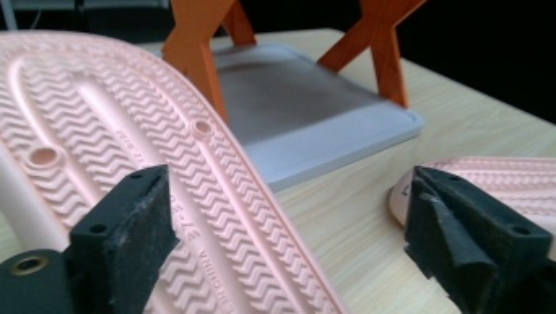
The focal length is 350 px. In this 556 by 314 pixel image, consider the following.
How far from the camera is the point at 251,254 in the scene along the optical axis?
0.14 m

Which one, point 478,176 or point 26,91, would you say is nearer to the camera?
point 26,91

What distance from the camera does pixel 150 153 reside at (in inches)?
5.76

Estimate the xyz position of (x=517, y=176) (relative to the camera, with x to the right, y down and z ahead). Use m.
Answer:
(0.169, 0.014, 0.256)

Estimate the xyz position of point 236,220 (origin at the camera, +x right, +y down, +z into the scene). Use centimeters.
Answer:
(-1.8, 2.7, 14.7)

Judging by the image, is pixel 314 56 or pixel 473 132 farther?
pixel 314 56

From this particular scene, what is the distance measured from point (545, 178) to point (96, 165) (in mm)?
286

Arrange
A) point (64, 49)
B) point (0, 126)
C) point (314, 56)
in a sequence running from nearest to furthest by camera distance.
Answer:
point (0, 126) → point (64, 49) → point (314, 56)

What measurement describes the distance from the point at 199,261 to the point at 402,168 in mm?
256

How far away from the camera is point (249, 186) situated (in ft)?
0.53

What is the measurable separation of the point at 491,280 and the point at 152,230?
74 mm

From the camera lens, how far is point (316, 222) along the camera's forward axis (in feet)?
0.83

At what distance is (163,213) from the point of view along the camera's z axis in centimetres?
9.1

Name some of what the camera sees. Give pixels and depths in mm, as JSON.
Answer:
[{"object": "grey two-level rack", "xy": [306, 114], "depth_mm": 363}]

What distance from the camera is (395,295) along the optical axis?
8.38 inches

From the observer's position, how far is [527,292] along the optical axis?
0.07 meters

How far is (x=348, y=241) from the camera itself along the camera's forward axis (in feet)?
0.79

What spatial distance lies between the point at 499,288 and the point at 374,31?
0.39m
